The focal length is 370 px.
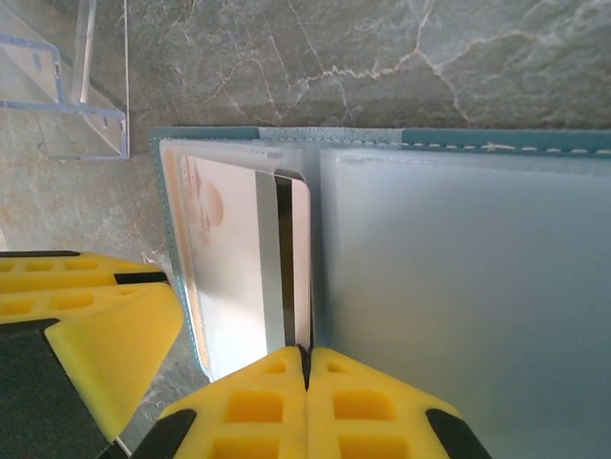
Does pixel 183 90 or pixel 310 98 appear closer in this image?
pixel 310 98

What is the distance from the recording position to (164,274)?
12.9 cm

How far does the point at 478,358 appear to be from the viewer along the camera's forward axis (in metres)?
0.069

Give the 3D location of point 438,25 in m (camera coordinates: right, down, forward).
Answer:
(0.023, -0.035, 0.065)

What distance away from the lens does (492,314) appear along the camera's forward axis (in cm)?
6.6

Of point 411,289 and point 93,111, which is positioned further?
point 93,111

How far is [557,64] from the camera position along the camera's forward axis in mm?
55

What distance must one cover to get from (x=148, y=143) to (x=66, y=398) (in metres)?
0.096

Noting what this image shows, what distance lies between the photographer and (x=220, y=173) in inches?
4.08

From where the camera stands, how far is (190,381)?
194 mm

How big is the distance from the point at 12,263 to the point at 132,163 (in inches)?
2.45

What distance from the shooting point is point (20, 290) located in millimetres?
108

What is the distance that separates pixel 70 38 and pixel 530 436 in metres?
0.219

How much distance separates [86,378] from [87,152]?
0.482ft

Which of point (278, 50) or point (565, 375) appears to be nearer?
point (565, 375)

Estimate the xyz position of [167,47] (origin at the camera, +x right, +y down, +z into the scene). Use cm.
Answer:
(-4.6, -5.8, 12.1)

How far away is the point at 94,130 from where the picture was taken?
180 millimetres
